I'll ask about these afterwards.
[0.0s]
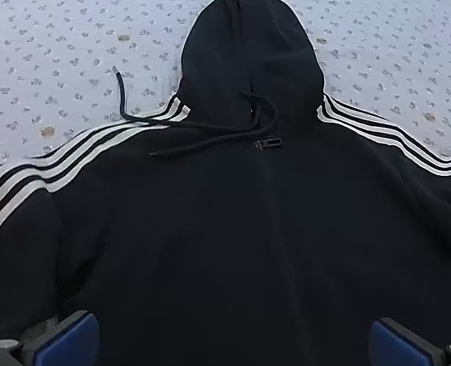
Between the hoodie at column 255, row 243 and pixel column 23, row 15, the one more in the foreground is the hoodie at column 255, row 243.
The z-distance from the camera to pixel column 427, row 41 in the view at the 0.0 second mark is 73 cm.
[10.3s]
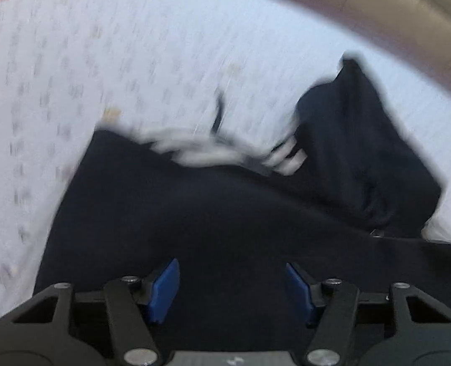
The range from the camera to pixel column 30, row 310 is 8 cm.
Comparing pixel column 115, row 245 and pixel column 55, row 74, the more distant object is pixel column 55, row 74.
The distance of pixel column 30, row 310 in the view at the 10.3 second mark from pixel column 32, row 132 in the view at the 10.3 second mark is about 21 cm.
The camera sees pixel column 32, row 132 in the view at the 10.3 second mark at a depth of 23 cm.
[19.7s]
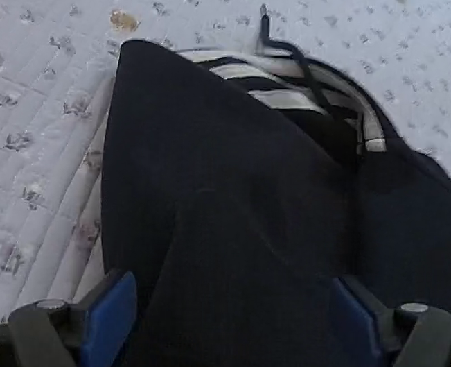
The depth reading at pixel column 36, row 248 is 21 cm.
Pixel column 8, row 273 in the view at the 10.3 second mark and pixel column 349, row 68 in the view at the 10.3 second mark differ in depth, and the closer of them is pixel column 8, row 273 in the view at the 10.3 second mark.
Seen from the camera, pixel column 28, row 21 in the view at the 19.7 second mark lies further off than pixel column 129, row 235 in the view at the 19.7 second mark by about 9 cm.
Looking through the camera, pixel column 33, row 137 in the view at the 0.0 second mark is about 56 cm away.
